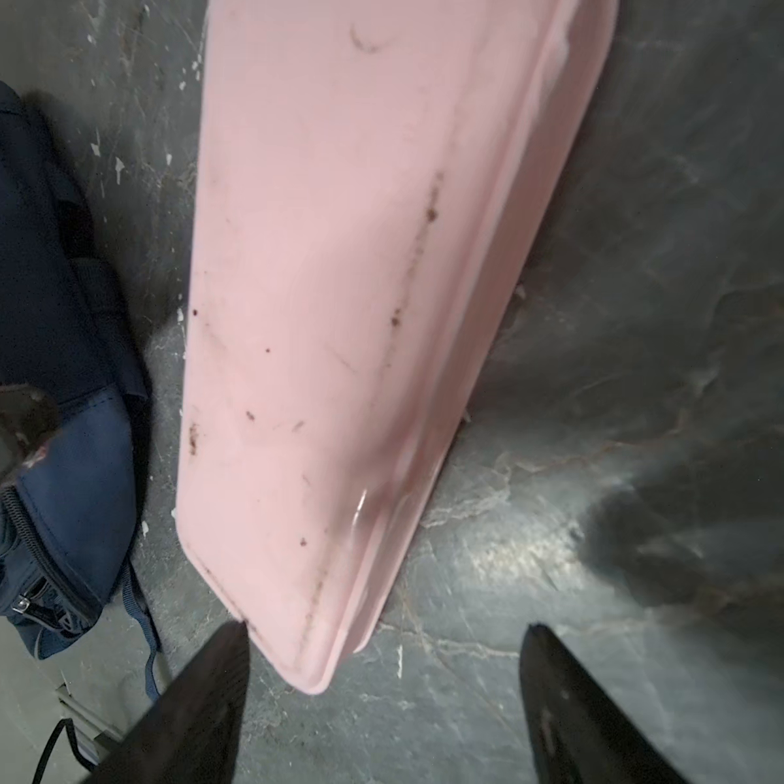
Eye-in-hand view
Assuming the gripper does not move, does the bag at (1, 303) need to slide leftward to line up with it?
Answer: no
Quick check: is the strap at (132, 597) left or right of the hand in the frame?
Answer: left
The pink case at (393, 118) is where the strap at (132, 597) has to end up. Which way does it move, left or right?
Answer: right
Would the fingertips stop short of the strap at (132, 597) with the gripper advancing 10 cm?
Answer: yes
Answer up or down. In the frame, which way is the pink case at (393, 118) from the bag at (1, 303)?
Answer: up
